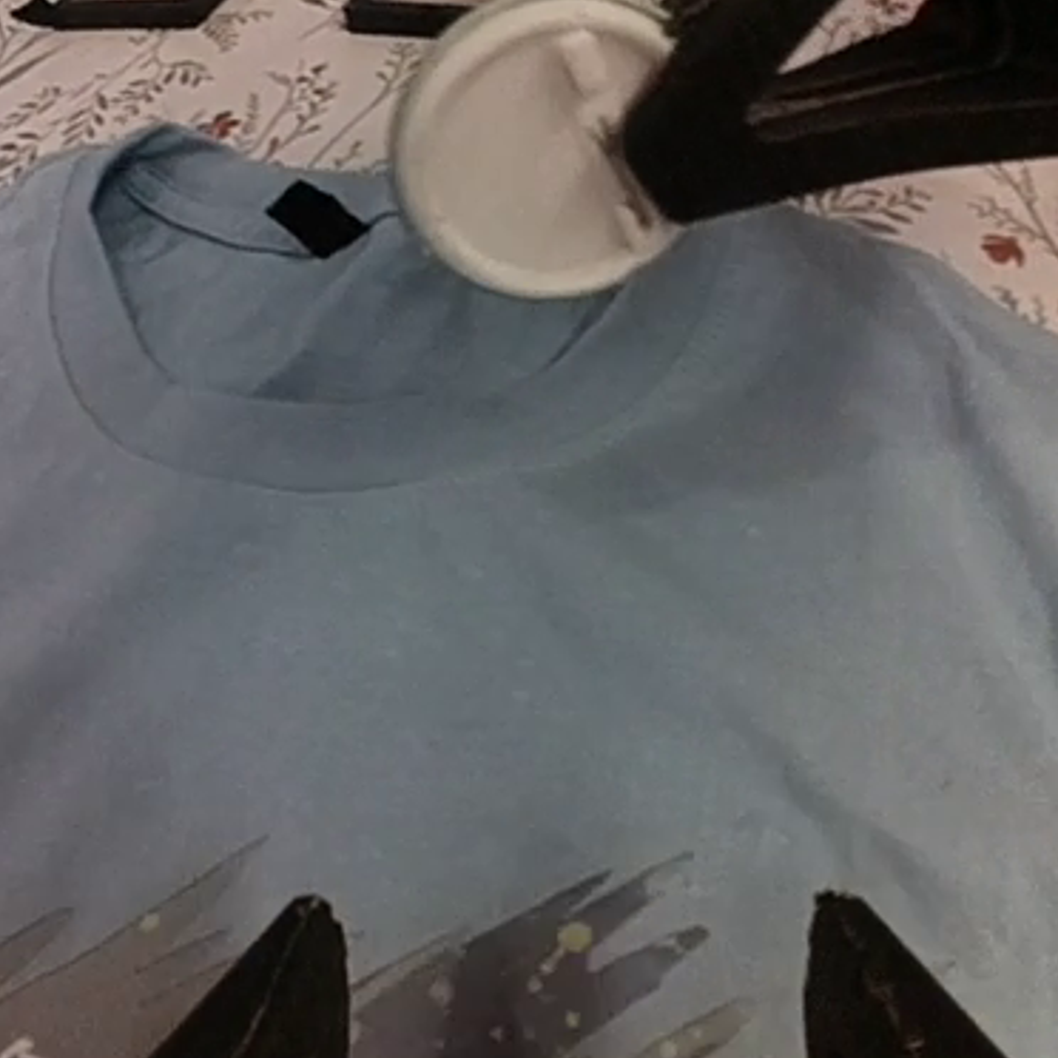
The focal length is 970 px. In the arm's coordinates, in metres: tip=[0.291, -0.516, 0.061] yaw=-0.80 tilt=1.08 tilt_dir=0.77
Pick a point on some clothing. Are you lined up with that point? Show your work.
Clothing: at (155, 578)
Spot straight below the gripper: (575, 983)
Error right in the picture ≈ -0.082 m
Error up in the picture ≈ 0.071 m
Picture right, in the arm's axes = (cos(yaw), sin(yaw)) = (cos(-0.80), sin(-0.80)) = (0.697, -0.717)
Picture up, in the arm's axes = (-sin(yaw), cos(yaw)) = (0.717, 0.697)
Move = error right × picture right + error up × picture up = -0.082 × (0.697, -0.717) + 0.071 × (0.717, 0.697) = (-0.006, 0.108) m
New position = tip + move = (0.291, -0.516) + (-0.006, 0.108) = (0.285, -0.408) m
Distance to move = √((-0.006)² + 0.108²) = 0.108 m
Lined up (within 0.02 m)? 0.108 ≥ 0.02, so no
